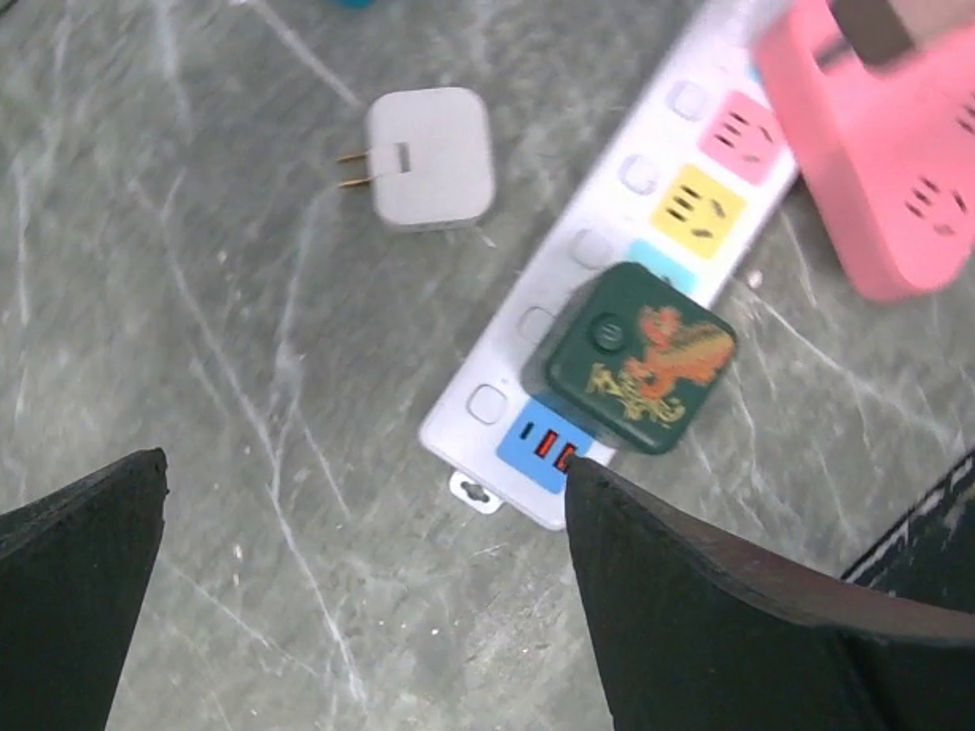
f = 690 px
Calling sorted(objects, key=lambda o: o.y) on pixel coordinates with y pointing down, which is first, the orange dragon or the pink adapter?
the pink adapter
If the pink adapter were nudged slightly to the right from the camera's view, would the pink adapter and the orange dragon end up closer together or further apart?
further apart
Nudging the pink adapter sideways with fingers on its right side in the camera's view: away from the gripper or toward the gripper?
toward the gripper
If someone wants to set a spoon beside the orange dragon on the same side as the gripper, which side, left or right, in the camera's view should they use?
left
